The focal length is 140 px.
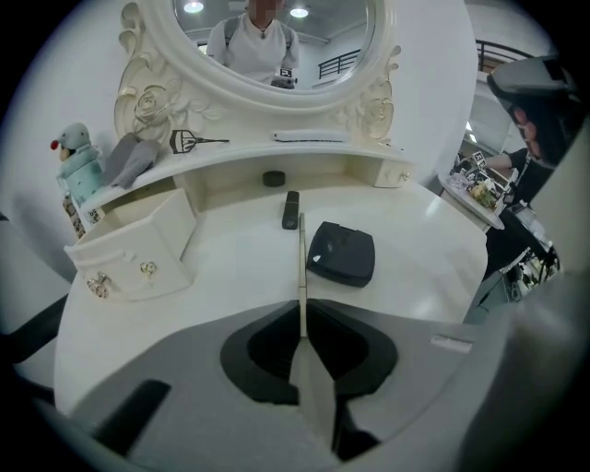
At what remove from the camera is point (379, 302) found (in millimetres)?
117

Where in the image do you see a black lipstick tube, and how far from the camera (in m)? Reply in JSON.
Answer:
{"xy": [290, 209], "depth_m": 0.189}

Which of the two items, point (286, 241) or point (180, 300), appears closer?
point (180, 300)

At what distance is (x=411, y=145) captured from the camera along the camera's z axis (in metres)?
0.428

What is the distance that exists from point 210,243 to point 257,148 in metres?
0.138

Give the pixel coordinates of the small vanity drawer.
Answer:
(138,241)

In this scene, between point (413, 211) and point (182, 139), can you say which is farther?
point (413, 211)

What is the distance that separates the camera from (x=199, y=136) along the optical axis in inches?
7.57

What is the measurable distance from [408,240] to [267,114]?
13.10 inches

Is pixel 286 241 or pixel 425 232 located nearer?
pixel 286 241

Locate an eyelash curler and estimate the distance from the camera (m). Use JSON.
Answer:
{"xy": [190, 141], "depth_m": 0.162}

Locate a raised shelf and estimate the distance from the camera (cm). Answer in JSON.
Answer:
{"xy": [304, 148], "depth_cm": 19.0}

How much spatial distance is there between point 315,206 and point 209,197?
0.205 metres

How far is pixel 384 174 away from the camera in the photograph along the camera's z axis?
300 mm

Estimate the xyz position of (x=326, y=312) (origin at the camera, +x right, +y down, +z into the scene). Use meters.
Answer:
(0.018, 0.051, 0.080)

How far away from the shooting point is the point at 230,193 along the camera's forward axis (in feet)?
0.839

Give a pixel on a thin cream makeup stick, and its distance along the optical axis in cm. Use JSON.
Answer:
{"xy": [302, 263], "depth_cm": 14.5}

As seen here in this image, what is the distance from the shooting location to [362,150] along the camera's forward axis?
228mm

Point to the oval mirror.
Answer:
[277, 38]

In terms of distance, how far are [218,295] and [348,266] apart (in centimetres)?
12.5

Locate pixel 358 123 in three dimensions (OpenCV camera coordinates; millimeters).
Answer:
(157, -291, 297)

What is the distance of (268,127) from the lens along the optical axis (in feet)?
0.761

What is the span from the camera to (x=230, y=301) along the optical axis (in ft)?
0.362
